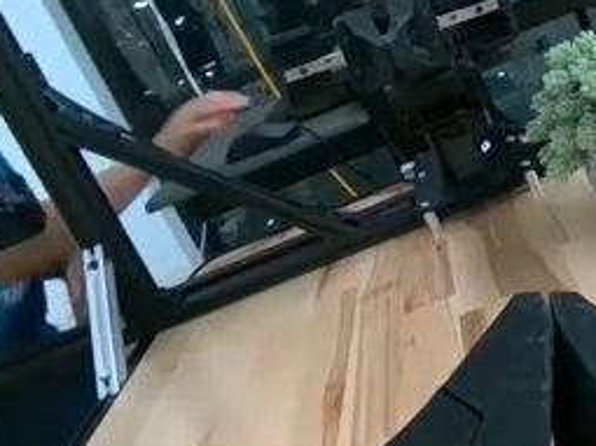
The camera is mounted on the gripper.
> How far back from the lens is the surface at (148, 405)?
66.7 centimetres
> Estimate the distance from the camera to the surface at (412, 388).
48.9 centimetres
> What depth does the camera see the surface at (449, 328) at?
53.6 centimetres
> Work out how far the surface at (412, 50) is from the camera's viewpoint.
55.0 centimetres
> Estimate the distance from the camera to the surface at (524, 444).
6.2 centimetres
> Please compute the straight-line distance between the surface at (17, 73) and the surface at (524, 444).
75.4 centimetres
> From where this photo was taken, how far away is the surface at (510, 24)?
57.2 centimetres
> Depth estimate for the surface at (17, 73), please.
75.2 centimetres
